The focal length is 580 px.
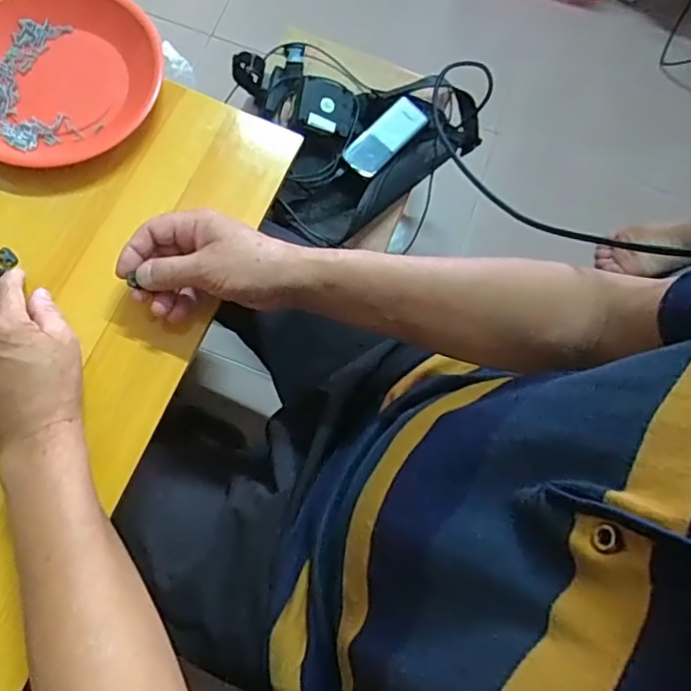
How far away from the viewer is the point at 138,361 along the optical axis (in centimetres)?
45.9

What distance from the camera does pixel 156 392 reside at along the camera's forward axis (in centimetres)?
45.7

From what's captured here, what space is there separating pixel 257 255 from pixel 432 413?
0.173 metres

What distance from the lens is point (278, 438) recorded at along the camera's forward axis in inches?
21.85

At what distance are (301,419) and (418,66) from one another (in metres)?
1.315

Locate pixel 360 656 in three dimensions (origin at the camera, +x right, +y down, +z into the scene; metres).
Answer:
(0.005, 0.185, 0.385)

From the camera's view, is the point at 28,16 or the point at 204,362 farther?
the point at 204,362

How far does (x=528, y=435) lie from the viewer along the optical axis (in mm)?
349

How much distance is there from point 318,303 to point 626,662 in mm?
281

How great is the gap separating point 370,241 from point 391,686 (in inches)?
23.62

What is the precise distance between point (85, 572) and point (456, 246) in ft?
3.036

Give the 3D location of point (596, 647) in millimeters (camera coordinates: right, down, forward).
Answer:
(86, 105, 238)

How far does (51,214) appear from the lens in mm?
475

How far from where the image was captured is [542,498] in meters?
0.302

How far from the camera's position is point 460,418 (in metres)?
0.419

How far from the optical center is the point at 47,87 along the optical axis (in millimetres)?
487

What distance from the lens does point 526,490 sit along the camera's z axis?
32.0cm

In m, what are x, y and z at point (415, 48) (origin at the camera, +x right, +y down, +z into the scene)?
(0.181, -0.788, 1.495)

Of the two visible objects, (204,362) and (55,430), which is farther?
(204,362)

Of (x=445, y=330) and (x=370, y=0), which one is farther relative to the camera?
(x=370, y=0)

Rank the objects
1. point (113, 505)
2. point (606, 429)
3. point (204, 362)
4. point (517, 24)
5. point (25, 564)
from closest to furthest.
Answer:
point (606, 429)
point (25, 564)
point (113, 505)
point (204, 362)
point (517, 24)

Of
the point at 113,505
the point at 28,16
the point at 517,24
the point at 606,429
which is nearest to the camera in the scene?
the point at 606,429

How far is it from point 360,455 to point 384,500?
0.098 m
